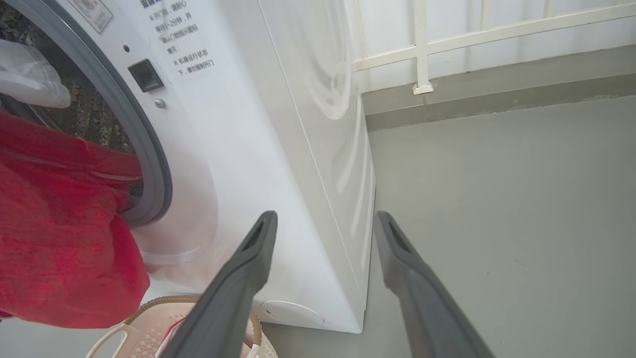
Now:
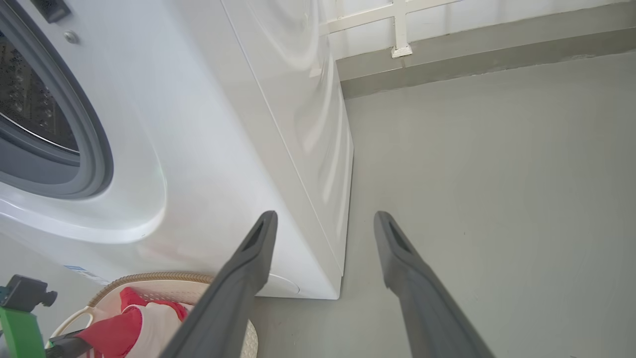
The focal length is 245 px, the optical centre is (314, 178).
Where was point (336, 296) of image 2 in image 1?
[359, 330]
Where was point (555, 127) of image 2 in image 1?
[578, 168]
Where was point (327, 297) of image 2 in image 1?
[350, 330]
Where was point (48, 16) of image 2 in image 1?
[144, 86]
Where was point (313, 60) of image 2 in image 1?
[344, 107]
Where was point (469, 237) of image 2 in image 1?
[492, 277]
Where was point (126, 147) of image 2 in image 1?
[187, 186]
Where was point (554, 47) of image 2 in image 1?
[576, 87]
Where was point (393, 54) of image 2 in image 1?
[415, 91]
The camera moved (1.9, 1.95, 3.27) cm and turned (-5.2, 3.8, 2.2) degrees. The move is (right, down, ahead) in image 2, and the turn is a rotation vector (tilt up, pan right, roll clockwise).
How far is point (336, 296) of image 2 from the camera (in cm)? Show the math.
Same point in image 1: (359, 330)
Lens distortion: small
Corrected for the turn = (359, 330) rotated by (5.2, -3.8, -2.2) degrees = (346, 298)
Shift in x = 346 - 336 = 10 px
Pixels from centre = 346 - 314 = 32 px
Depth = (focal length * move right - pixels from centre * move ahead) / shift = (245 * 1.9 - 32 * 3.27) / 10 = (465.5 - 104.64) / 10 = 360.86 / 10 = 36.1 cm
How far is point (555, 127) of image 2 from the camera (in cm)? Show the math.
Same point in image 1: (578, 168)
Lens distortion: too large to triangulate
Depth ~ 51.1 cm
